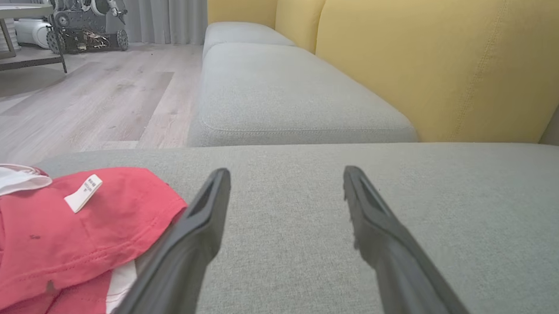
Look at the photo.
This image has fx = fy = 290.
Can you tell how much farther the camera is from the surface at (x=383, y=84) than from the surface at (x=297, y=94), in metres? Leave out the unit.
0.185
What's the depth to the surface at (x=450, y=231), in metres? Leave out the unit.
0.301
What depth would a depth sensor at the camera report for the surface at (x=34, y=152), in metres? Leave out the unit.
1.098
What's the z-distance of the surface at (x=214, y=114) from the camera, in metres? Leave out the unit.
0.655
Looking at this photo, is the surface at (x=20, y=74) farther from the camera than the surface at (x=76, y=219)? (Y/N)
Y
